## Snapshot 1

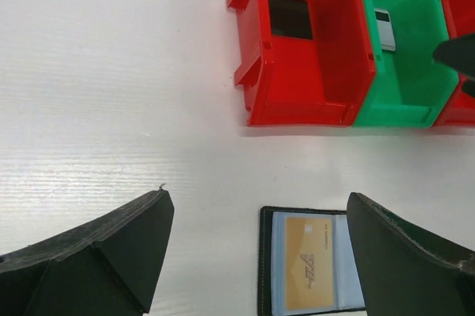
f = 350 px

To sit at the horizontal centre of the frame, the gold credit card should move left.
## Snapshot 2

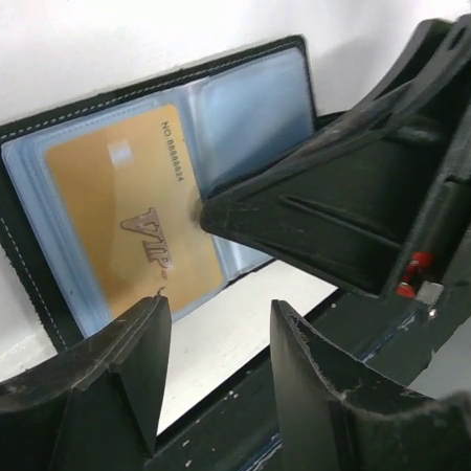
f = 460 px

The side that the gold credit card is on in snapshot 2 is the left.
